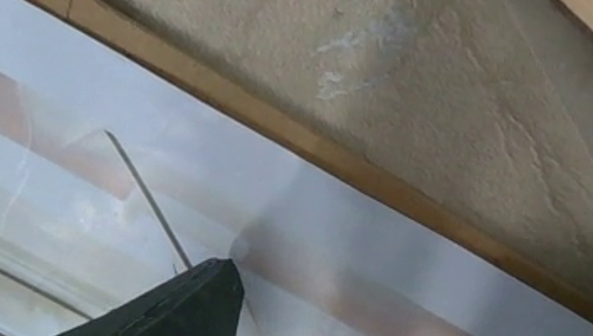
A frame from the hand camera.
Report the depth value at the spot at pixel 314,261. Report lengths in cm.
Answer: 15 centimeters.
Report the depth value at the spot at pixel 170,118. Report lengths in cm.
Answer: 15 centimeters.
Report the depth value at the spot at pixel 74,41. Report lengths in cm.
Answer: 15 centimeters.
Report the depth value at the spot at pixel 7,98. Report lengths in cm.
Answer: 16 centimeters.
Report the depth value at the spot at pixel 20,165. Report lengths in cm.
Answer: 16 centimeters.
Report the depth value at the spot at pixel 146,9. Report lengths in cm.
Answer: 15 centimeters.
distance from camera to the spot at pixel 150,147 (cm)?
Answer: 16 centimeters.
If you measured straight from the spot at pixel 314,261 to the spot at pixel 74,41 with a ruler, what would you get (cm)?
Answer: 6 centimeters.
